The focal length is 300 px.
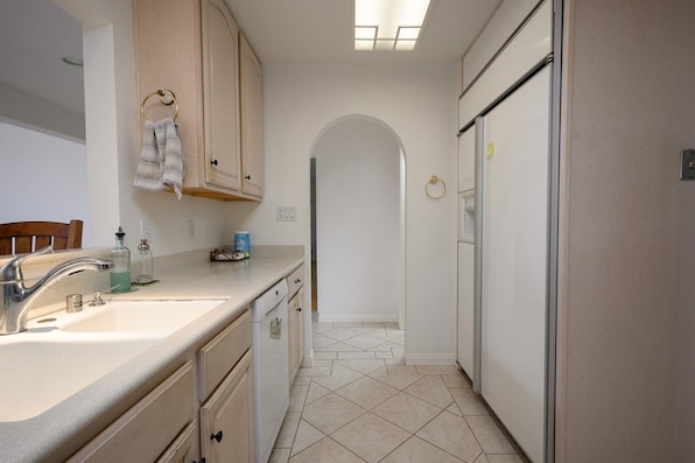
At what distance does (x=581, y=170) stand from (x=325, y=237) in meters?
2.72

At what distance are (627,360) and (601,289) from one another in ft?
0.99

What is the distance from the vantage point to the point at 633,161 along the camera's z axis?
3.64ft

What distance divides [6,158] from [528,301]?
16.3 ft

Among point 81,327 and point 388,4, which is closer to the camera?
point 81,327

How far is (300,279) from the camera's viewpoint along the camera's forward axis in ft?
7.25

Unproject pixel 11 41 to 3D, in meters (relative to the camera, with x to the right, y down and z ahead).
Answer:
(-2.36, -1.33, 2.20)

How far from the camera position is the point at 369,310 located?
3.55 metres

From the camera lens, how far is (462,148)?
218cm

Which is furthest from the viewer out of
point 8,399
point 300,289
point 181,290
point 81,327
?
point 300,289

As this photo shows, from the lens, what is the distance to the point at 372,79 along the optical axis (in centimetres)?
237

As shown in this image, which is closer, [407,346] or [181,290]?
[181,290]

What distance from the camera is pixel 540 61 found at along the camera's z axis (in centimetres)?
122

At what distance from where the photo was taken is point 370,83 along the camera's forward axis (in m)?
2.37

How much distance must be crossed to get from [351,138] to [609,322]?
2928 mm

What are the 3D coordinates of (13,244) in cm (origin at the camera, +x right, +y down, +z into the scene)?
(-142, 6, 132)

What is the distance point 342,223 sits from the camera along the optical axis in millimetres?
3556

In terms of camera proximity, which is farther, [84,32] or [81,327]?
[84,32]

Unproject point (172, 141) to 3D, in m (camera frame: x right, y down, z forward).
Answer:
(-0.79, -0.40, 1.38)

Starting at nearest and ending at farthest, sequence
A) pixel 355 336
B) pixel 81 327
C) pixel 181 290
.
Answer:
pixel 81 327 < pixel 181 290 < pixel 355 336

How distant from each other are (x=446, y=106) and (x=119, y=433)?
254cm

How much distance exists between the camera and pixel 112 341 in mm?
809

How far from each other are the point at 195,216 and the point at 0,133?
10.3ft
